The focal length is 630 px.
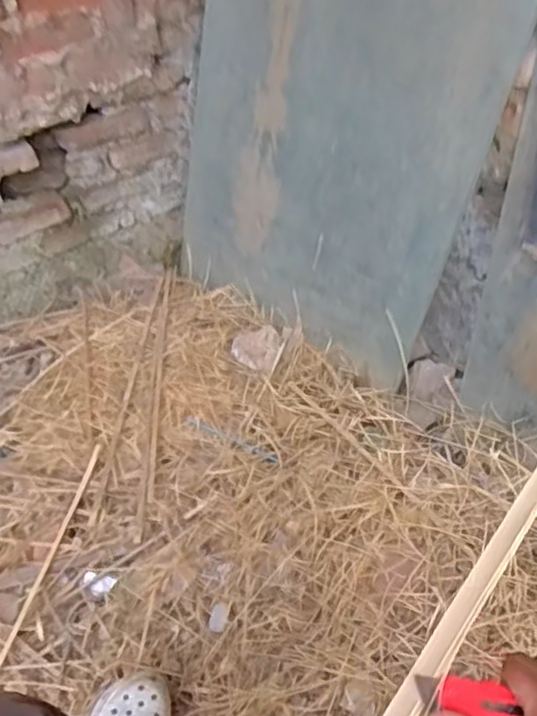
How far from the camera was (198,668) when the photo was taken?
91.0cm

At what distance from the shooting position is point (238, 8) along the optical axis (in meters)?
1.292

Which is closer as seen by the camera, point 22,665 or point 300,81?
point 22,665

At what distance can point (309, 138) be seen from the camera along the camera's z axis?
1.250m

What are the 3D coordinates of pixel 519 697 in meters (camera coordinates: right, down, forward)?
(0.130, 0.176, 0.297)

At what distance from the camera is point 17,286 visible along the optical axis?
4.916 ft

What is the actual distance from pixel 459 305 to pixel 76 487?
0.797m

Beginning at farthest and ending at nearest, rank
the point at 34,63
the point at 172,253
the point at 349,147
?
the point at 172,253 > the point at 34,63 > the point at 349,147

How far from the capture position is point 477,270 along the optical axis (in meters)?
1.170

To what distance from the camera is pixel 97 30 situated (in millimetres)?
1395

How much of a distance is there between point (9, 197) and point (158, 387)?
539 mm

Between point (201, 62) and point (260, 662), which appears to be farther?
point (201, 62)

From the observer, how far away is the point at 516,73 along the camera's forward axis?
959 mm

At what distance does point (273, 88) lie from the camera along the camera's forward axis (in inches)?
50.46

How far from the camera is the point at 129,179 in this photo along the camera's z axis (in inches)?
61.66

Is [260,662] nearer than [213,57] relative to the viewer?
Yes

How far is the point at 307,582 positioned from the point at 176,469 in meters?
0.335

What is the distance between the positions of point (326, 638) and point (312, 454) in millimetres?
350

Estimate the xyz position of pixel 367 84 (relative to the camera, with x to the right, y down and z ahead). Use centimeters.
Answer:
(17.4, -46.0, 113.9)

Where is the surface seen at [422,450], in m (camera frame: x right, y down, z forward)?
(0.276, 0.167, 1.097)

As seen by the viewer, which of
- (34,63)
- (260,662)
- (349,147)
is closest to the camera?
(260,662)

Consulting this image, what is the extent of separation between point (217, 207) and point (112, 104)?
29.4 cm

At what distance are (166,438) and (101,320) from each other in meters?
0.384
